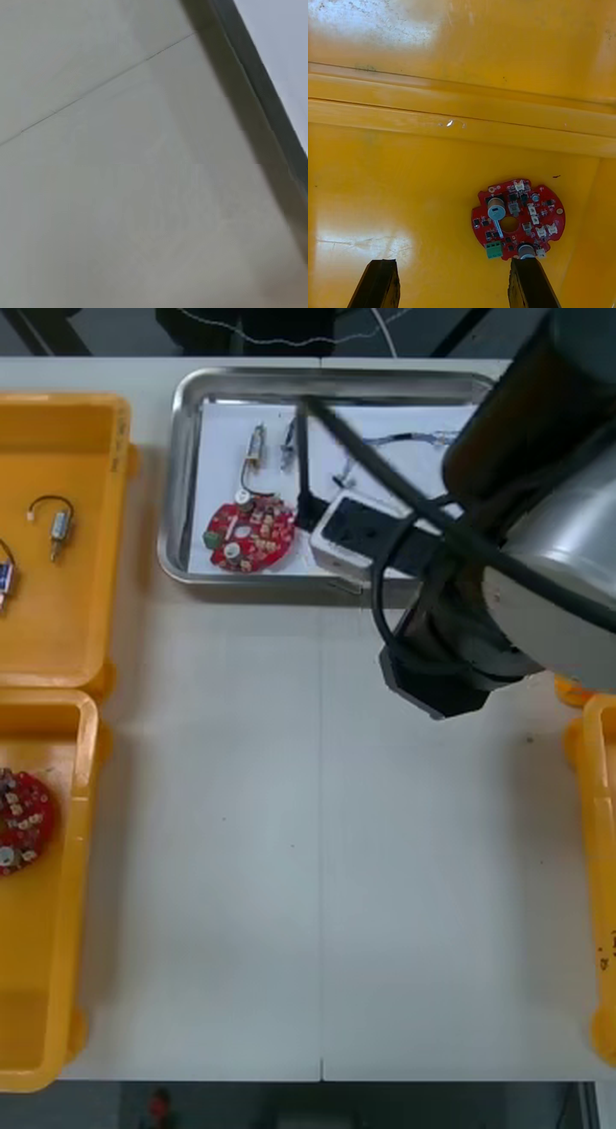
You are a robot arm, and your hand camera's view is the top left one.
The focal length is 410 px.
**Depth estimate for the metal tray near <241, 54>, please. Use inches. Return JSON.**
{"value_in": 9.9}

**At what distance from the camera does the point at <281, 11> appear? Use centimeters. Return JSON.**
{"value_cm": 26.3}

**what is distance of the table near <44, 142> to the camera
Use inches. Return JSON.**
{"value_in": 9.6}

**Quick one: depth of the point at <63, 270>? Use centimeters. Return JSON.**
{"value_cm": 25.4}

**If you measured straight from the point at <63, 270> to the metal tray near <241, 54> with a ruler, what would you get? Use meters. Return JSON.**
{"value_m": 0.172}

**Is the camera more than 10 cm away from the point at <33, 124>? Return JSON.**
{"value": true}

